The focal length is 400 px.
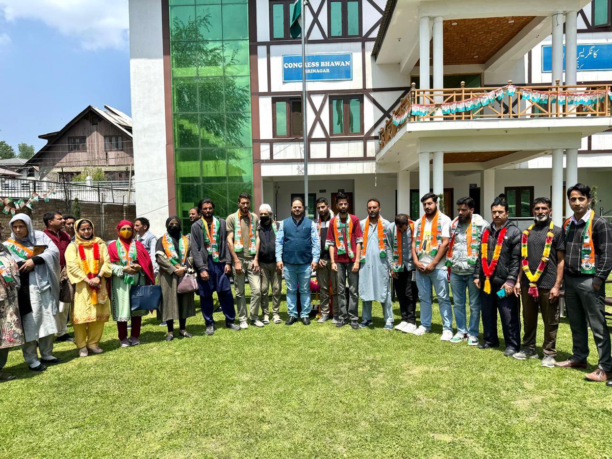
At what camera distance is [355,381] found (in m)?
4.23

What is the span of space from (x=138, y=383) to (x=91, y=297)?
1.49 m

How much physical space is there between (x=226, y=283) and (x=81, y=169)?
33725mm

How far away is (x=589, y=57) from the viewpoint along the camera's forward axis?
16.1 m

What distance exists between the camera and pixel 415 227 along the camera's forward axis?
19.8ft

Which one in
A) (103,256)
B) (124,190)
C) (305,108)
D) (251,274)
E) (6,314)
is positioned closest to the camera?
(6,314)

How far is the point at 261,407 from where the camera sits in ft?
12.1

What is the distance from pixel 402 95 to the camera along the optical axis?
16.7 m

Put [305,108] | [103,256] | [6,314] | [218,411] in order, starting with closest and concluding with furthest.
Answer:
[218,411] → [6,314] → [103,256] → [305,108]

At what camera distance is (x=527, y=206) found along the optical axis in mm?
19891

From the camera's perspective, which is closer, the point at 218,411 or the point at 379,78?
the point at 218,411

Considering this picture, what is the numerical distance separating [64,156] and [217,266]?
35268mm

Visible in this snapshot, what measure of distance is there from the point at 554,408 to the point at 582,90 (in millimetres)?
13655

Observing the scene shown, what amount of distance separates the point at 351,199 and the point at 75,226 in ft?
53.4

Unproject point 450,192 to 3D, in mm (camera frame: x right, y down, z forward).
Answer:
(7396, -1898, 20500)

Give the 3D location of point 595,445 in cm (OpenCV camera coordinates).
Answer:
(215, 160, 296)

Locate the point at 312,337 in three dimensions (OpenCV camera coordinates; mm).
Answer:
(93, 1571, 5816)

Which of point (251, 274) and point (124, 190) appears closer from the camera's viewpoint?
point (251, 274)

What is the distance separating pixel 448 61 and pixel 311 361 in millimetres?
14650

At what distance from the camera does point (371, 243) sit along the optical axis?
6211 mm

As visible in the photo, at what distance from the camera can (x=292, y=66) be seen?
16.8 metres

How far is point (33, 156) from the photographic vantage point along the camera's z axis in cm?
3575

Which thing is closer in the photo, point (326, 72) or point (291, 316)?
point (291, 316)
